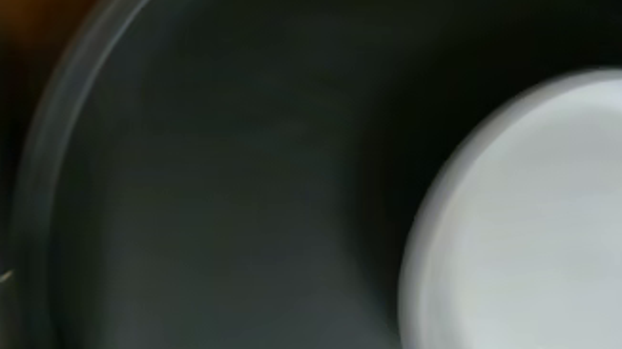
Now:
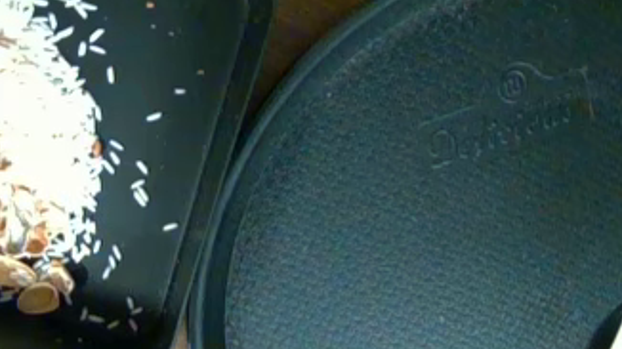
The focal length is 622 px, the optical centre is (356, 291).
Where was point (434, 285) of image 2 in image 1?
[293, 271]
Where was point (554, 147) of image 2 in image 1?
[376, 100]
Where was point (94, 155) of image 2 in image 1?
out of view
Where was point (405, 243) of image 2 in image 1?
[248, 236]
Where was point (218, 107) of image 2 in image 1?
[10, 146]
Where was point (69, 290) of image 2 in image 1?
out of view
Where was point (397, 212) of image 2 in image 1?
[230, 207]
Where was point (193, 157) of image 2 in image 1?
[1, 202]
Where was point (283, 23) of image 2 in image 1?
[50, 45]
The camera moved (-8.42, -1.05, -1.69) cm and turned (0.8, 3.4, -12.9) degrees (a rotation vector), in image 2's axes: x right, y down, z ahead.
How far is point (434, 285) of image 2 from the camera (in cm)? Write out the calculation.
Same point in image 1: (293, 271)
Lens distortion: small
Without the rotation = (293, 271) rotated by (-0.8, -3.4, 12.9) degrees = (261, 262)
Disparity in x = 261 − 434 = -173 px
Pixels from centre = 261 − 356 = -95 px
Depth = (focal length × move right − pixels from centre × move ahead) ÷ disparity = (622 × (-8.42) − (-95) × (-1.69)) ÷ (-173) = (-5237.24 − 160.55) ÷ (-173) = -5397.79 ÷ (-173) = 31.2 cm
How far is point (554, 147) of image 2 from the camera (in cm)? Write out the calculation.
Same point in image 1: (376, 100)
Lens distortion: small
Without the rotation = (376, 100) rotated by (-0.8, -3.4, 12.9) degrees = (380, 115)
Disparity in x = 380 − 554 = -174 px
Pixels from centre = 380 − 356 = 24 px
Depth = (focal length × move right − pixels from centre × move ahead) ÷ disparity = (622 × (-8.42) − 24 × (-1.69)) ÷ (-174) = (-5237.24 − (-40.56)) ÷ (-174) = -5196.68 ÷ (-174) = 29.9 cm
